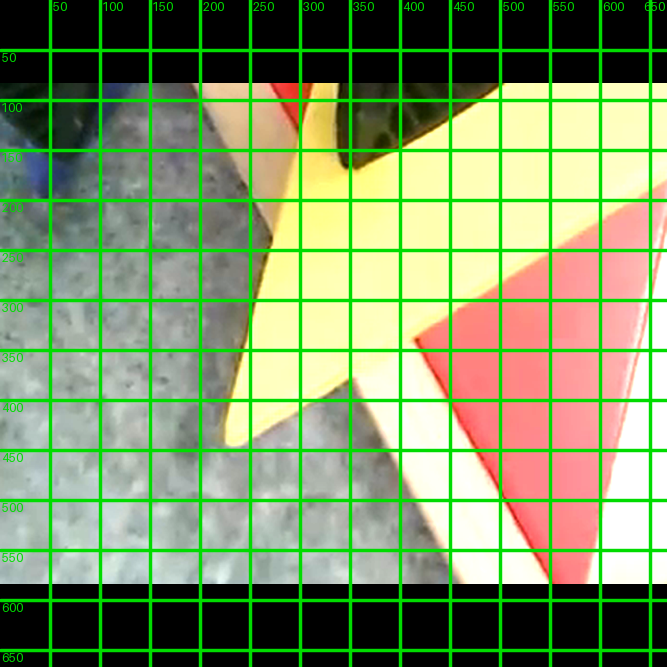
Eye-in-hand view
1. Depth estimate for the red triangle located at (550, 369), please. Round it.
5 in
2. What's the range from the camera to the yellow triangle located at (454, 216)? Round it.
5 in
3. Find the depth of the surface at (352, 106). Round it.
4 in
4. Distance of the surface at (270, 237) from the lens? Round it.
5 in
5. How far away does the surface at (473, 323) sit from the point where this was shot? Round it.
5 in
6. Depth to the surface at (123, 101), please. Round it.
6 in
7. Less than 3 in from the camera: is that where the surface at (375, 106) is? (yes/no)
no
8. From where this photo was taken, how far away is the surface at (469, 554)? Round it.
5 in
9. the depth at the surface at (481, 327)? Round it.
5 in
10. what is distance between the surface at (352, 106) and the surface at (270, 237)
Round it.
1 in
